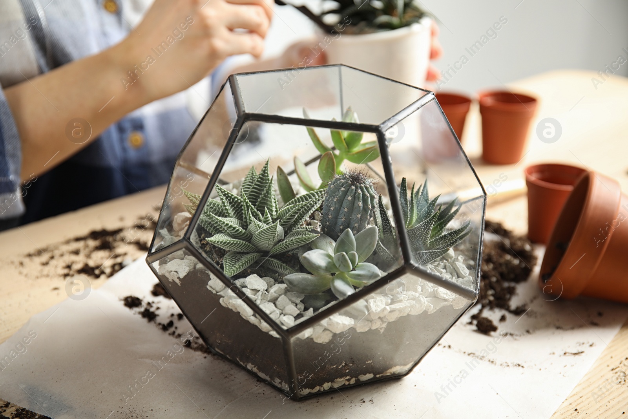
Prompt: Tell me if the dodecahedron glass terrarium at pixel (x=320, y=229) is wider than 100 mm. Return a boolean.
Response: true

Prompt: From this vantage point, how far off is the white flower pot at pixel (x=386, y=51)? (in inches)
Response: 22.9 in

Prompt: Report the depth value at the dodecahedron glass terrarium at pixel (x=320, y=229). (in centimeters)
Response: 40.0 cm

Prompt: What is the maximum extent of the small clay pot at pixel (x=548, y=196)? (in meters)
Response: 0.066 m

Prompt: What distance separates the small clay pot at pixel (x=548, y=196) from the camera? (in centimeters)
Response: 51.4 cm

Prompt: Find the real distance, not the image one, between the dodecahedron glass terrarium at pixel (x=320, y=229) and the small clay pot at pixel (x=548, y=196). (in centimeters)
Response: 21.5 cm

